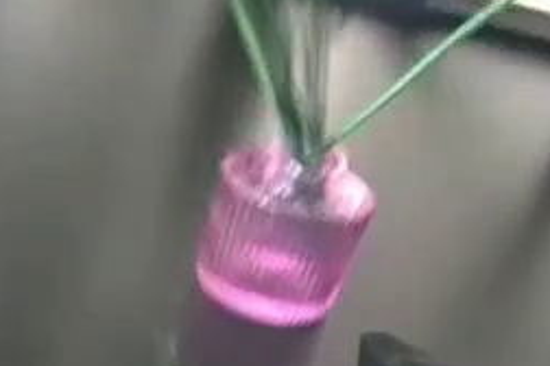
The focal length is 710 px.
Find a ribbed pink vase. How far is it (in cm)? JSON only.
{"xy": [293, 212], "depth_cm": 28.7}
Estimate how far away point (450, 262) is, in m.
0.398
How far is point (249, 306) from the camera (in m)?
0.316
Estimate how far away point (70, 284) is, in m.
0.326
